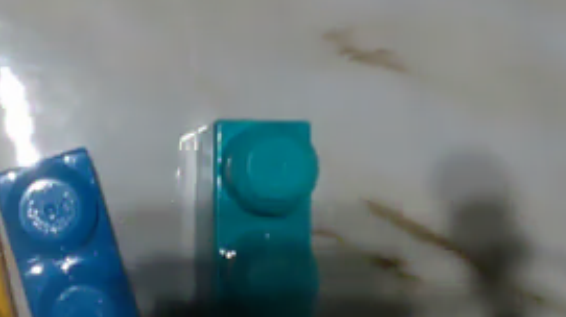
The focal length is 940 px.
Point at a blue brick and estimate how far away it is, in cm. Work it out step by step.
Pixel: (49, 197)
Endpoints: (26, 295), (122, 265)
Span in pixels = sqrt((122 - 26)^2 + (295 - 265)^2) = 101 px
True span: about 3.0 cm
Depth = focal length * true span / span in pixels = 940 * 3.0 / 101 = 27.9 cm
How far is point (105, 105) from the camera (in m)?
0.332
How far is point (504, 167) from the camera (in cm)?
34.3
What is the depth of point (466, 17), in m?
0.346
